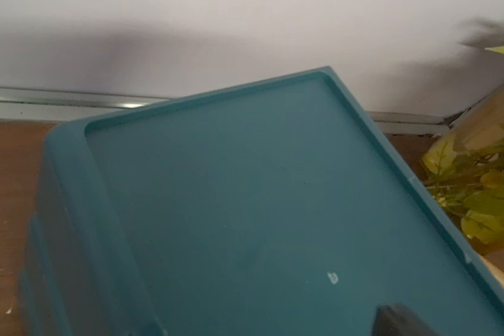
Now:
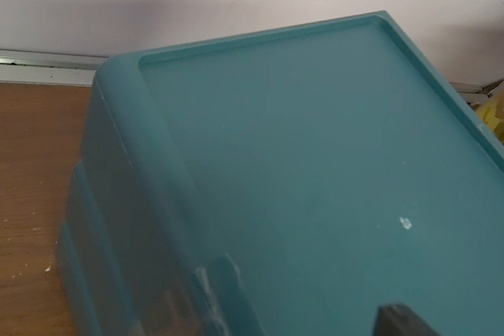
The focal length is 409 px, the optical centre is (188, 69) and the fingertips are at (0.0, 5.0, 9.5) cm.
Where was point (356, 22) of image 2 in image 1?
[301, 78]
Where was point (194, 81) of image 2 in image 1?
[137, 144]
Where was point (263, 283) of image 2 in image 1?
out of view
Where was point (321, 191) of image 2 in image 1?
[253, 249]
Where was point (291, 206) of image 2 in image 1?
[223, 266]
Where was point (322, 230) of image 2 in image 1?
[250, 289]
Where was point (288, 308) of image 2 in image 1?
out of view
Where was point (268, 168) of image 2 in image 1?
[204, 229]
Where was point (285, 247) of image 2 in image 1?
[214, 307]
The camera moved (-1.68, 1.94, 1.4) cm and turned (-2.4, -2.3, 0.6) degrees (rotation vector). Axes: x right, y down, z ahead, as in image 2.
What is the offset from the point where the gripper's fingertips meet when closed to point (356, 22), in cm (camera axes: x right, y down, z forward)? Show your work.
Same point in image 1: (301, 78)
Lens distortion: small, but non-square pixels can throw off triangulation
Estimated depth: about 23.6 cm
Right of the camera = (x - centre x) * depth / focal length = (356 - 188) * 23.6 / 409 = 9.7 cm
Down from the camera = (y - centre y) * depth / focal length = (22 - 69) * 23.6 / 409 = -2.7 cm
Offset = (right, down, depth) - fingertips = (9.7, -2.7, 23.6) - (0.0, 5.0, 9.5) = (9.7, -7.7, 14.1) cm
Between the fingers? no
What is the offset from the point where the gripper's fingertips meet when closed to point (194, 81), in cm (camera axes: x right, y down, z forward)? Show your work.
Same point in image 1: (137, 144)
Lens distortion: small, but non-square pixels can throw off triangulation
Estimated depth: about 17.1 cm
Right of the camera = (x - centre x) * depth / focal length = (194 - 188) * 17.1 / 409 = 0.3 cm
Down from the camera = (y - centre y) * depth / focal length = (81 - 69) * 17.1 / 409 = 0.5 cm
Offset = (right, down, depth) - fingertips = (0.3, 0.5, 17.1) - (0.0, 5.0, 9.5) = (0.3, -4.5, 7.6) cm
Between the fingers? no
